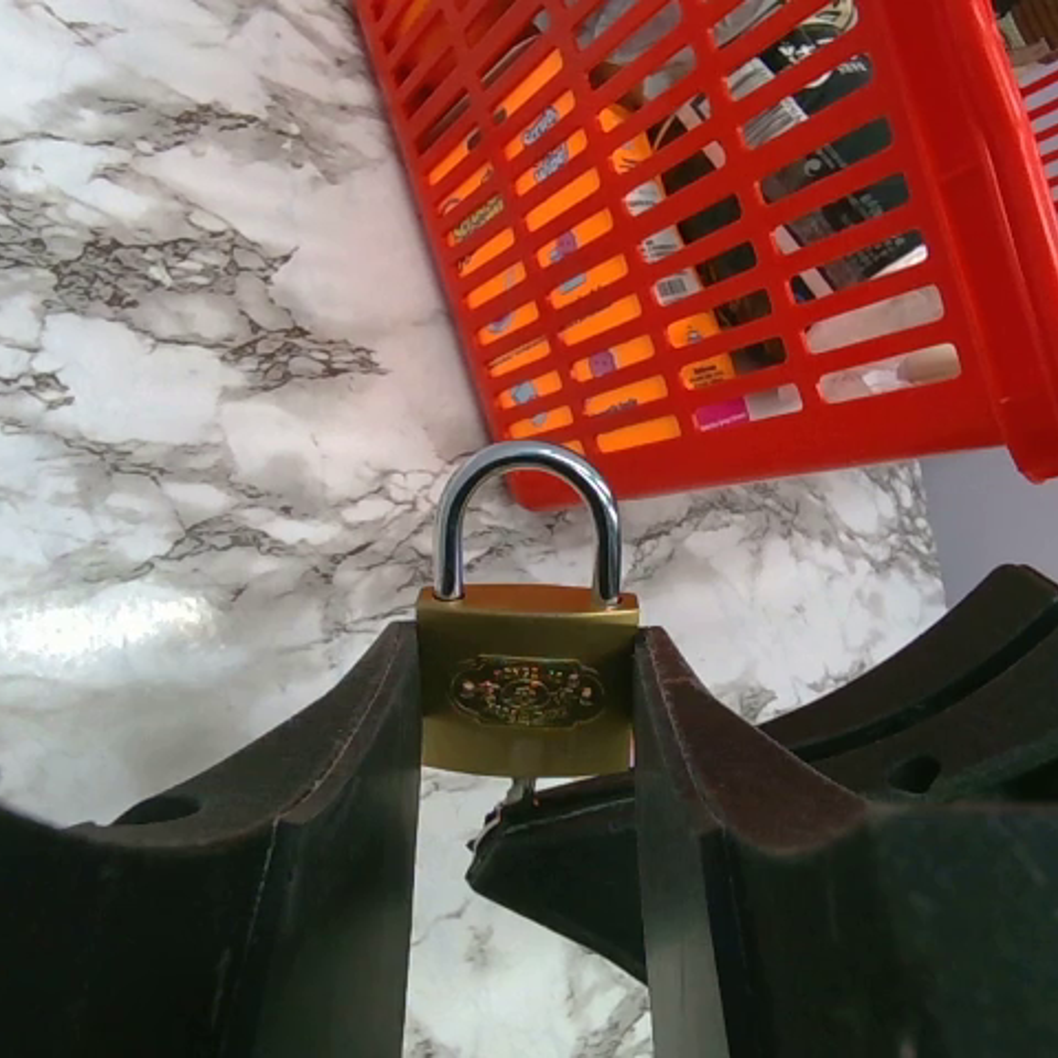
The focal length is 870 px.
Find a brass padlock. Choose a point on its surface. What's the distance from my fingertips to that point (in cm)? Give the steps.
Where the fingertips would meet: at (533, 648), depth ≈ 14.9 cm
Brass padlock: at (527, 662), depth ≈ 14.2 cm
Ahead = object depth − fingertip depth = 14.2 − 14.9 = -0.7 cm
Right of the fingertips ≈ -0.1 cm
Down from the fingertips ≈ 0.1 cm
Total distance = √(ahead² + right² + down²) = √((-0.7)² + (-0.1)² + 0.1²) = 0.7 cm
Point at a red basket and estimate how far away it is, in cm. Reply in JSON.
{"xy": [516, 126], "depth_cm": 31.8}
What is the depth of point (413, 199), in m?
0.39
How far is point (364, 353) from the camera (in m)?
0.35
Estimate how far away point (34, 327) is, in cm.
26.4
